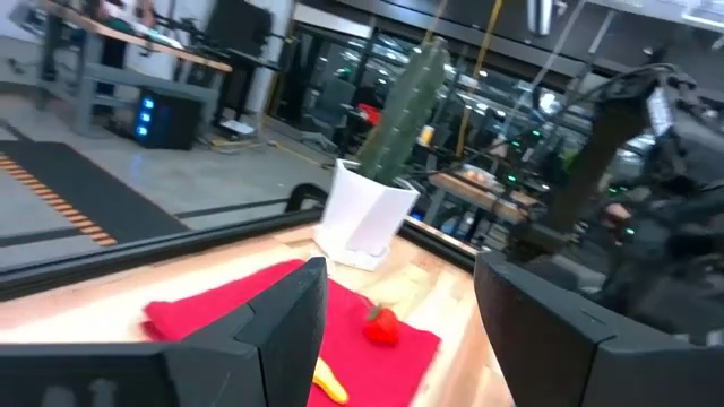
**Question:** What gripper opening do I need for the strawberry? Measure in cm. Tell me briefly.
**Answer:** 3.5 centimeters

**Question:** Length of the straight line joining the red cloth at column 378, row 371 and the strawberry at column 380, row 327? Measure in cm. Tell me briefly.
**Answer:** Roughly 4.9 centimeters in a straight line.

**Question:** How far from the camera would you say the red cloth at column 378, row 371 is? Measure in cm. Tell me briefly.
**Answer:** Roughly 37.6 centimeters.

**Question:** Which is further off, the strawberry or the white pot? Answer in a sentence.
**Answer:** The white pot is deeper.

